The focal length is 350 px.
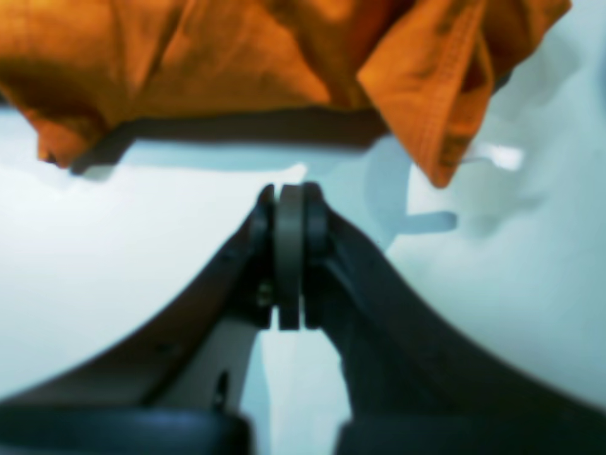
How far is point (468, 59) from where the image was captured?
11.0 cm

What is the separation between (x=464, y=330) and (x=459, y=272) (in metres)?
0.028

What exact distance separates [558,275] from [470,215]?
0.057 meters

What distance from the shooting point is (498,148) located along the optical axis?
0.191 metres

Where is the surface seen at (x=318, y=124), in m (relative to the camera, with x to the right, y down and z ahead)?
(0.008, -0.053, 0.179)

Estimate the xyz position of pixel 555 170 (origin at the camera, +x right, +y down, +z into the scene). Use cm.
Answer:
(14.1, -3.2, 19.4)

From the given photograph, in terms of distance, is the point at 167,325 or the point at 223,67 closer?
the point at 167,325

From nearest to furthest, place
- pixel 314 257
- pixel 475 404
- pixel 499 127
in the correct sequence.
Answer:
1. pixel 475 404
2. pixel 314 257
3. pixel 499 127

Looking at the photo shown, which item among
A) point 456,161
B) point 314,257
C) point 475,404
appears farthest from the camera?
point 456,161

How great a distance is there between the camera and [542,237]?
0.612 feet

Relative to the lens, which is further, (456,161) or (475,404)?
(456,161)

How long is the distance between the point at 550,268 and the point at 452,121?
0.114m

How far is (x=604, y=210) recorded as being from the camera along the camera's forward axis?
0.194 m

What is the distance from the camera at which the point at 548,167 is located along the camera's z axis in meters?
0.194

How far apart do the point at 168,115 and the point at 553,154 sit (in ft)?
0.678

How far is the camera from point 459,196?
0.184 m

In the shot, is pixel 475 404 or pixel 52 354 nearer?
pixel 475 404

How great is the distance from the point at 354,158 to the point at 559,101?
0.430 feet

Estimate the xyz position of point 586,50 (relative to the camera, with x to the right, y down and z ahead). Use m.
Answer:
(0.173, -0.108, 0.212)

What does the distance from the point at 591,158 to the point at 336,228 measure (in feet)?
0.630

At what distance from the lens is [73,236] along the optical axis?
0.154 meters

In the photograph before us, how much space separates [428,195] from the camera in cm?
18.1

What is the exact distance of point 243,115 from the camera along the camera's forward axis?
17.5 centimetres
